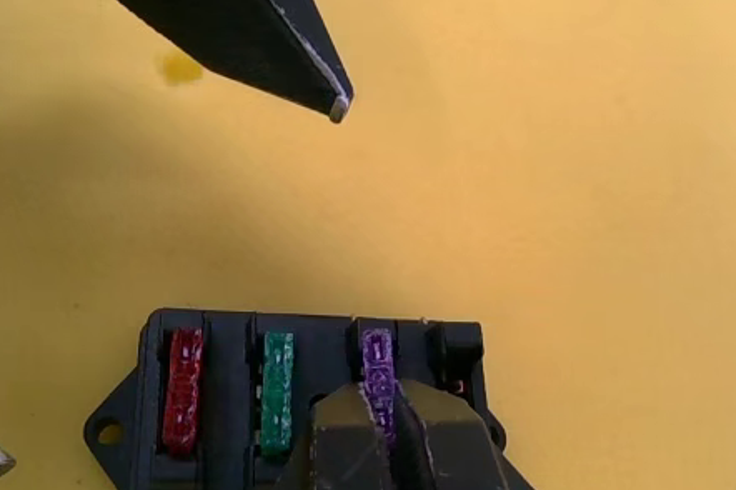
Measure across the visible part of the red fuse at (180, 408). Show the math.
Real size ≈ 2.3 cm
Endpoints: (177, 455), (187, 329)
Apparent size = √((187 - 177)² + (455 - 329)²) = 126 px
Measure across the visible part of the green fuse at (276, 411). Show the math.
Real size ≈ 2.3 cm
Endpoints: (275, 455), (279, 332)
Apparent size = √((279 - 275)² + (455 - 332)²) = 123 px
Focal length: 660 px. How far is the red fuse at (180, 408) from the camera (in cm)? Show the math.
Depth = focal length × real size / apparent size = 660 × 2.3 / 126 = 12.0 cm
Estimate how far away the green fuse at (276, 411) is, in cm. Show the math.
Depth = focal length × real size / apparent size = 660 × 2.3 / 123 = 12.3 cm
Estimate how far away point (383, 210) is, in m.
0.159
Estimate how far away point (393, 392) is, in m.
0.103
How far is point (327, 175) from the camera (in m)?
0.159
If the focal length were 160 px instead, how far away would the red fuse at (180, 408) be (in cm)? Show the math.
Depth = focal length × real size / apparent size = 160 × 2.3 / 126 = 2.9 cm
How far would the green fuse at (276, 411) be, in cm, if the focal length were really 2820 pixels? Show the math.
Depth = focal length × real size / apparent size = 2820 × 2.3 / 123 = 52.7 cm
